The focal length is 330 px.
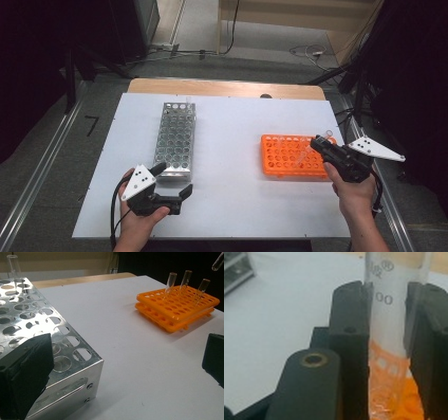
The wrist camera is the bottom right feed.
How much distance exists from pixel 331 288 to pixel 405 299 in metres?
0.377

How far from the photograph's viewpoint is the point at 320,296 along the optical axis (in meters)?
0.427

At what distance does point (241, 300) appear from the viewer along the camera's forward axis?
441 millimetres

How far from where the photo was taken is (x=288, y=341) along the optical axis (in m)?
0.373

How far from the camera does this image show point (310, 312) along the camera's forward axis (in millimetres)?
406

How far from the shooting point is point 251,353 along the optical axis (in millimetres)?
366

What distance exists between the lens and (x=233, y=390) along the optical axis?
330 mm

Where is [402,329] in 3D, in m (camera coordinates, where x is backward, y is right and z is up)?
(-0.072, 0.015, 0.002)

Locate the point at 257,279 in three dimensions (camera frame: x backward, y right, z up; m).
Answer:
(-0.476, -0.111, 0.082)

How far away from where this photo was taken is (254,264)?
50.7cm

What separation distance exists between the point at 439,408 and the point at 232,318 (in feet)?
1.215

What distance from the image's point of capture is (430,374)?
0.076 metres

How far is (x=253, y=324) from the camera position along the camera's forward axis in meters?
0.401

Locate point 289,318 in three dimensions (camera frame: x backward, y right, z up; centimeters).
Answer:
(-40.2, -5.6, 2.1)
